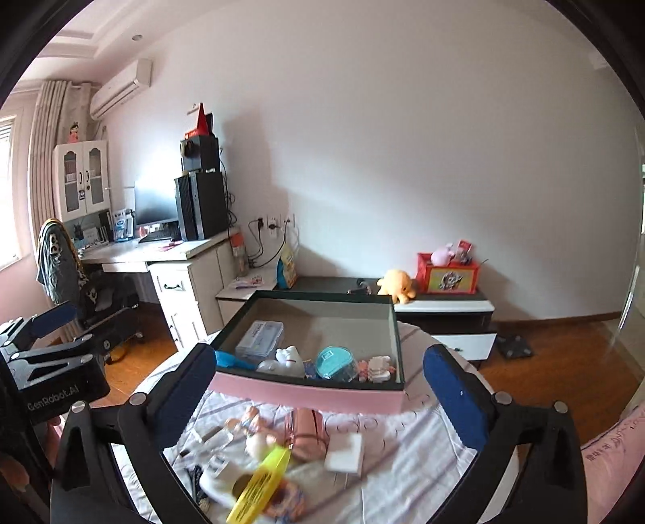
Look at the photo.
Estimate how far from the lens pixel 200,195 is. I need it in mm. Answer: 1158 millimeters.
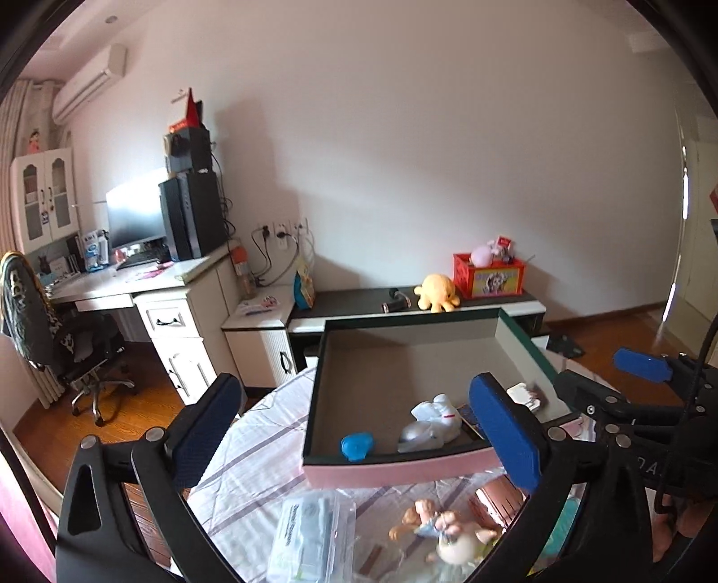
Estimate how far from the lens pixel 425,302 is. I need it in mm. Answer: 1172 millimeters.
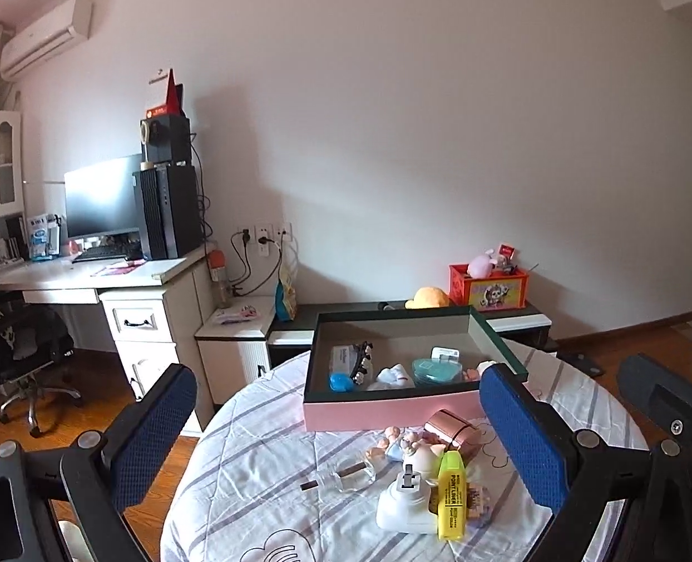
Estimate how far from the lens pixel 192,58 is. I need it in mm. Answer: 1285 millimeters.
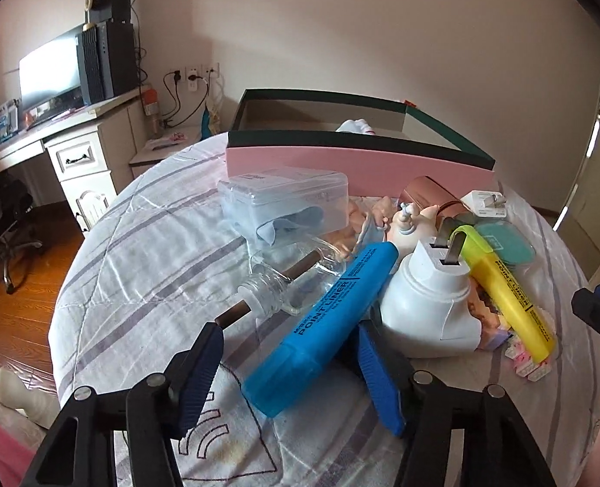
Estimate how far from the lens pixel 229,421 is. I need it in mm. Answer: 91 millimeters.
